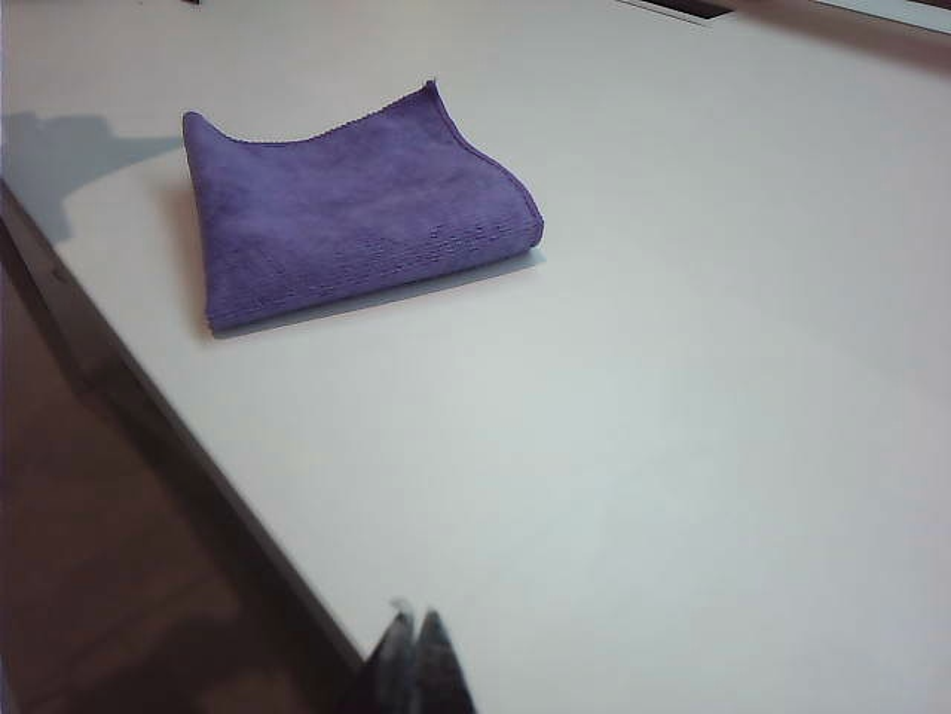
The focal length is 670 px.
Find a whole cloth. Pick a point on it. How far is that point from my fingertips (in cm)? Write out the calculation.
Where the fingertips would meet: pixel (420, 618), depth ≈ 9.6 cm
Whole cloth: pixel (357, 203), depth ≈ 33.1 cm
Ahead = object depth - fingertip depth = 33.1 - 9.6 = 23.5 cm
Right of the fingertips ≈ -5.3 cm
Down from the fingertips ≈ -11.2 cm
Distance = √(ahead² + right² + down²) = √(23.5² + (-5.3)² + (-11.2)²) = 26.6 cm
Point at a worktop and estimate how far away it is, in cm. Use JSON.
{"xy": [667, 374], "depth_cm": 26.7}
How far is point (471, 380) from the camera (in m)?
0.263
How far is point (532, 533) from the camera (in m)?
0.212
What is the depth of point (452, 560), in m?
0.205
